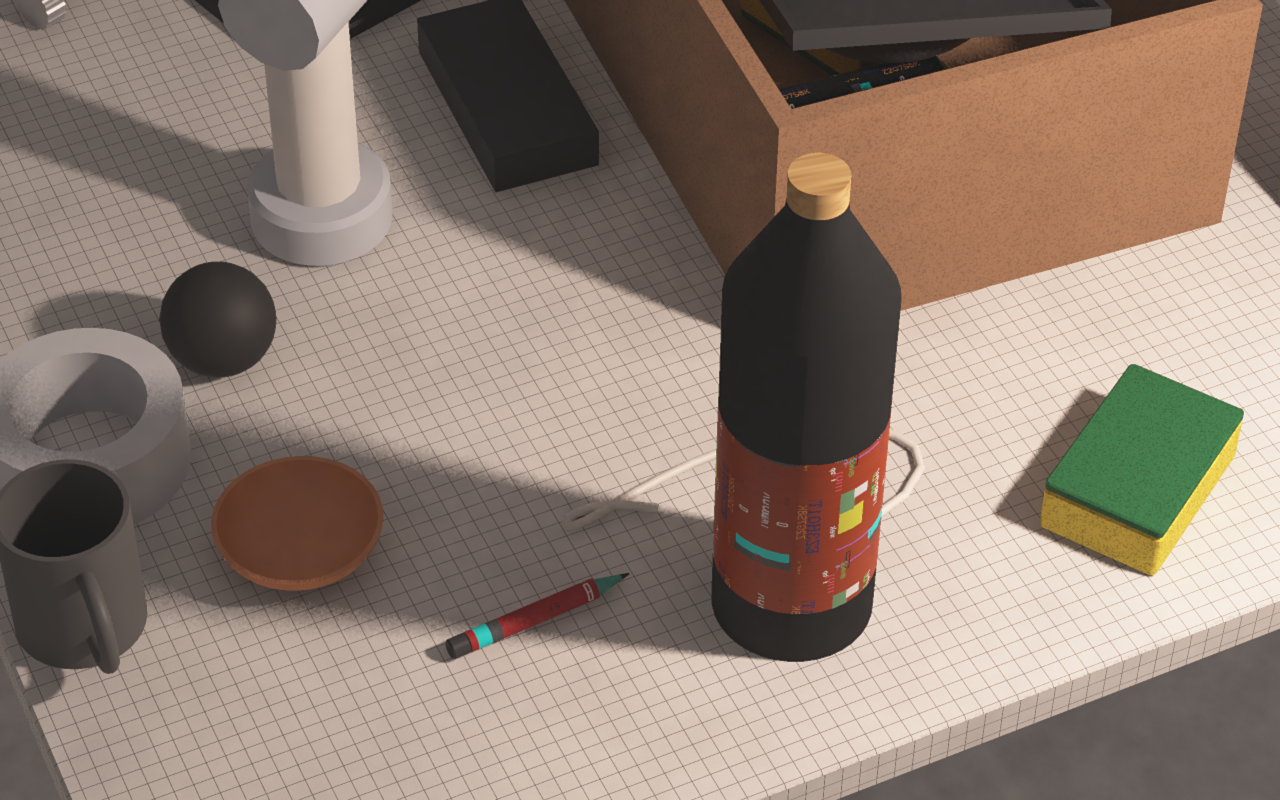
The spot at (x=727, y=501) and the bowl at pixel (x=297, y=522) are 0.26 m apart.
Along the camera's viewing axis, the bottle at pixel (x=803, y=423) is 1.55 m out.
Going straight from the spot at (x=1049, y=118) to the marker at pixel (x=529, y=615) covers 0.42 m.
